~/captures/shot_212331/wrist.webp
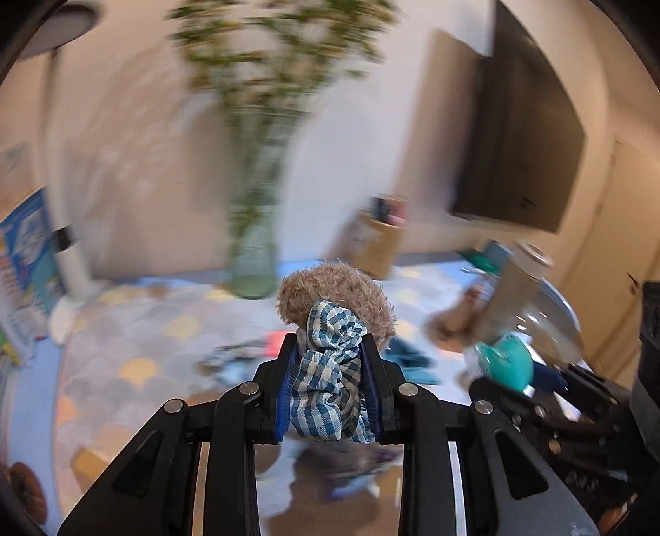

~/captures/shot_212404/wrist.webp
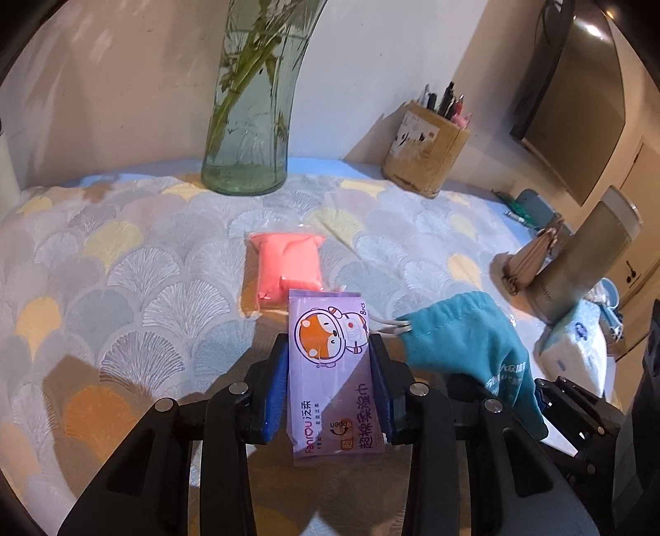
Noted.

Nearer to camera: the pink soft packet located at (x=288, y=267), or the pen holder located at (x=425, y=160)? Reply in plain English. The pink soft packet sits closer.
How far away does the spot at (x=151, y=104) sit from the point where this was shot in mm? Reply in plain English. It's 181 mm away.
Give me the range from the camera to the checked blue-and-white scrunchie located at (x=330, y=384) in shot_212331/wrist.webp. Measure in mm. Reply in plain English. Roughly 82 mm from the viewpoint.
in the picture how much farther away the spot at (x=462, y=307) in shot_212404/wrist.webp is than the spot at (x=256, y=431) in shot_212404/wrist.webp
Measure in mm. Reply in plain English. Depth difference is 65 mm.
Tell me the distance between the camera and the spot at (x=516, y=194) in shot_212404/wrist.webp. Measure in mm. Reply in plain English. 604 mm.
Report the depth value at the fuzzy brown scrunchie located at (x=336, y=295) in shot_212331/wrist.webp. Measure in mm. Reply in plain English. It's 100 mm away.
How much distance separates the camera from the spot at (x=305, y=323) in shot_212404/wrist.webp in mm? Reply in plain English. It's 120 mm away.
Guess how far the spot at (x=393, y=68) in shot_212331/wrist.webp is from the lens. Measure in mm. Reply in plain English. About 333 mm from the camera.
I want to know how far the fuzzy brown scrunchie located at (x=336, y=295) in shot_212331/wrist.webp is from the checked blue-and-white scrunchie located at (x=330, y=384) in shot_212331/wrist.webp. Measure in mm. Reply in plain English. Best guess: 35 mm.
